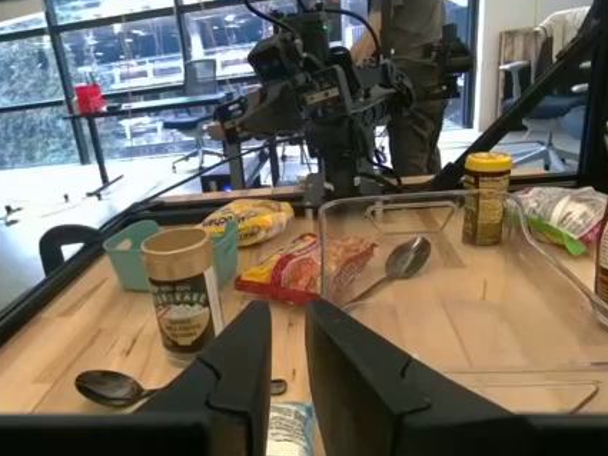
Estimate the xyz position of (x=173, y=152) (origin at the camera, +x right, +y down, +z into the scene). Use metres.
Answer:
(-1.265, -0.733, 4.389)

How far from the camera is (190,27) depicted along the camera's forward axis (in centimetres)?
405.6

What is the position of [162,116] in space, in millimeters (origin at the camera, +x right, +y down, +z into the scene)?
(-1337, -1049, 4259)

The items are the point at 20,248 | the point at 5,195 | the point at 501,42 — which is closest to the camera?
the point at 20,248

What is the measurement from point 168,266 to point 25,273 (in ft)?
9.80

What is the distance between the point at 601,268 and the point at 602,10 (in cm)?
40.9

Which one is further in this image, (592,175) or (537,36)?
(537,36)

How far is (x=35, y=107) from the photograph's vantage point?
4.24 metres

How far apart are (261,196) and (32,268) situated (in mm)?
2693

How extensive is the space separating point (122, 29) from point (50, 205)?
67.82 inches

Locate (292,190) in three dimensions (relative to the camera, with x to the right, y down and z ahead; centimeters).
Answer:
(-2.4, -6.7, 84.8)

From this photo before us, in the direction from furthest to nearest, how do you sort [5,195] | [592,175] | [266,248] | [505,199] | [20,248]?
[5,195], [20,248], [592,175], [266,248], [505,199]

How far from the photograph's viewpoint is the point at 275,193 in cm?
85.7

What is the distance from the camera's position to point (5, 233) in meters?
3.64

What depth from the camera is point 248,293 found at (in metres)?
0.52

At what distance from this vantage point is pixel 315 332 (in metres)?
0.09

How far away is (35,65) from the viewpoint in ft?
13.53

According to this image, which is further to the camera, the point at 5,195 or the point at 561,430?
the point at 5,195

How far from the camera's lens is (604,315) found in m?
0.42

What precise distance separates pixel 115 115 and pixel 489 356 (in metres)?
4.33

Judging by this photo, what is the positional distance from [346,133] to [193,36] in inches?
152.14

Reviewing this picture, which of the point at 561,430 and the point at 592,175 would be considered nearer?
the point at 561,430

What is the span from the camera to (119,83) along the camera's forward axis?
421.4 cm
